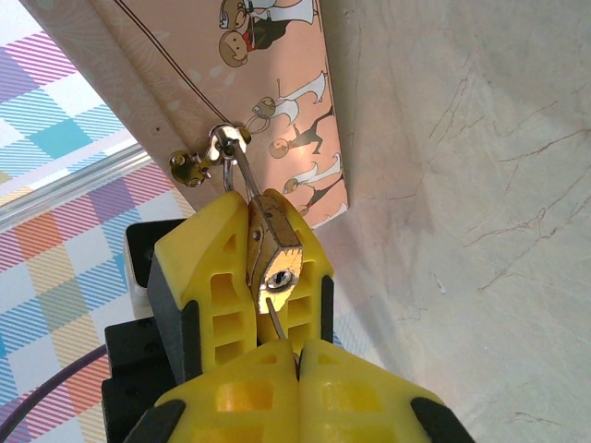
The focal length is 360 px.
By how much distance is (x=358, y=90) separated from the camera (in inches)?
6.59

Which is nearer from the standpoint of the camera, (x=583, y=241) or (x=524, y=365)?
(x=583, y=241)

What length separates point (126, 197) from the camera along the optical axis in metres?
0.83

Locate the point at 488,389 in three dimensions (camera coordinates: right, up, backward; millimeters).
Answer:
(106, -90, -194)

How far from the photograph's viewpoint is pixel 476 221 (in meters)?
0.13

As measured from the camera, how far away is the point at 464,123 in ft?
0.38

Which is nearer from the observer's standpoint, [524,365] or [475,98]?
[475,98]

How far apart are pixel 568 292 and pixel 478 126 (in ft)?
0.19

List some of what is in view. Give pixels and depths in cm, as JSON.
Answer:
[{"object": "small brass padlock", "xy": [273, 242], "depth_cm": 10.6}, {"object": "tin", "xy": [268, 83], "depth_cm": 15.1}, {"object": "table", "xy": [462, 185], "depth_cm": 13.1}, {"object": "slim dark-grey metal key", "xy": [277, 318], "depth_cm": 12.1}]

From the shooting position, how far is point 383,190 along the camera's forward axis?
195 millimetres

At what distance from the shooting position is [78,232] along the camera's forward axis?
0.81m

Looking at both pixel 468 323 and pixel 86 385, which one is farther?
pixel 86 385

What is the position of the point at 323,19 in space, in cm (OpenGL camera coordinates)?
(1.5, 9.3, -16.4)

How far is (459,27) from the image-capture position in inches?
3.92

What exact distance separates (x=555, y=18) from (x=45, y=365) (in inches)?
35.74

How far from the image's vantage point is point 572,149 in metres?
0.09

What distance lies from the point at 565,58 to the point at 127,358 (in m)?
0.17

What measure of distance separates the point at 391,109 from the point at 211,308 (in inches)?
4.17
